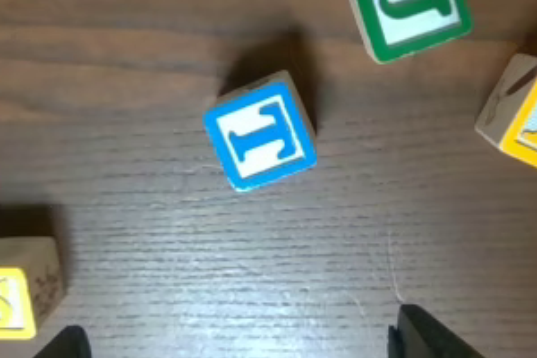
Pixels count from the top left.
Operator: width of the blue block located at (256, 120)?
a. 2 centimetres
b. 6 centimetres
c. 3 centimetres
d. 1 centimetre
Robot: c. 3 centimetres
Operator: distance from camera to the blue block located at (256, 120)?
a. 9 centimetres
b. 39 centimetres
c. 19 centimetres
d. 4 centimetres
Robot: c. 19 centimetres
